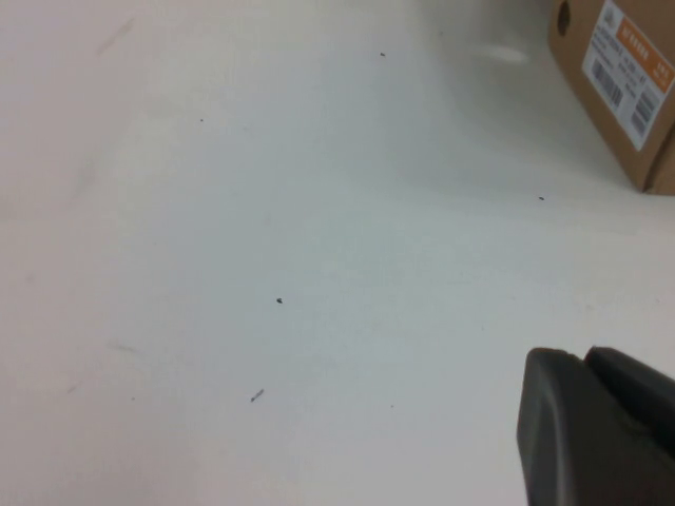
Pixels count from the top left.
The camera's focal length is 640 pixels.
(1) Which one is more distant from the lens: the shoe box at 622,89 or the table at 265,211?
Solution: the shoe box
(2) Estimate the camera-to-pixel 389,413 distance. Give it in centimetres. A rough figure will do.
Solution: 24 centimetres
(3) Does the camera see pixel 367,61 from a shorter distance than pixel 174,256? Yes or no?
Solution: no
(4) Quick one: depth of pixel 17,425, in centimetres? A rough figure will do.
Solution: 23 centimetres
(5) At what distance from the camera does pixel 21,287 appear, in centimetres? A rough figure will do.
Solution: 27 centimetres
